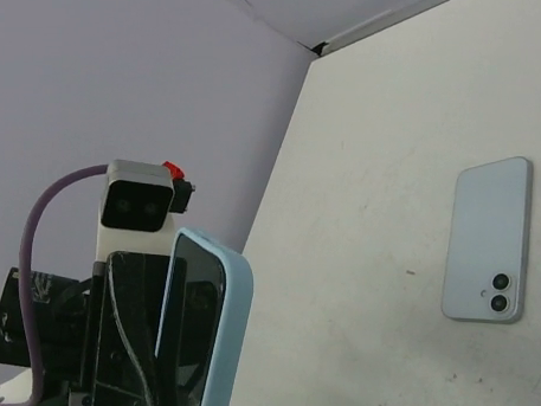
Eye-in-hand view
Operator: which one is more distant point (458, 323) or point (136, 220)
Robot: Point (458, 323)
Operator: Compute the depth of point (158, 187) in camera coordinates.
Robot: 25.1 centimeters
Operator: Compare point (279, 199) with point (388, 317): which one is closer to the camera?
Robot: Point (388, 317)
